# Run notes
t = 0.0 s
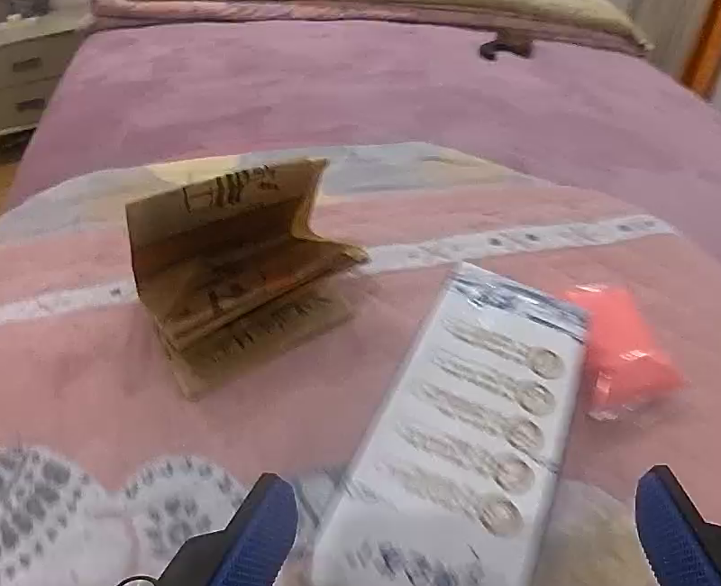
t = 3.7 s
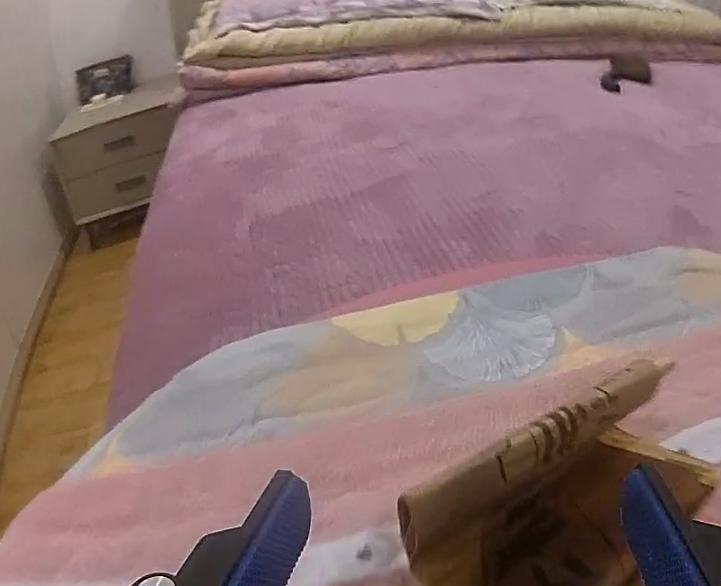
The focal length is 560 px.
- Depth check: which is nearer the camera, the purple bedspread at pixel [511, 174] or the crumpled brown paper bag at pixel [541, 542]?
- the crumpled brown paper bag
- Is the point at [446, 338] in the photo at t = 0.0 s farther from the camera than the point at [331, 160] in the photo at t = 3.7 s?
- no
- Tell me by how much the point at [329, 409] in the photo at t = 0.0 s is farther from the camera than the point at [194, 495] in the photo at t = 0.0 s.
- 1.1 inches
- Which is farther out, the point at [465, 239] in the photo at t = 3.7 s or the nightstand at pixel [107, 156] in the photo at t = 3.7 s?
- the nightstand at pixel [107, 156] in the photo at t = 3.7 s
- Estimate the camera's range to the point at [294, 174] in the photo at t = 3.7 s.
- 32.9 inches
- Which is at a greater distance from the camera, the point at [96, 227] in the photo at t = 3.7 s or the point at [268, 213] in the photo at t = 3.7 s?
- the point at [96, 227] in the photo at t = 3.7 s
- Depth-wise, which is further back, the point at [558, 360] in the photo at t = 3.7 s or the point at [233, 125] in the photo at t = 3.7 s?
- the point at [233, 125] in the photo at t = 3.7 s
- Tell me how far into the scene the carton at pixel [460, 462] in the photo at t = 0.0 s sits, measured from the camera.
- 5.4 inches
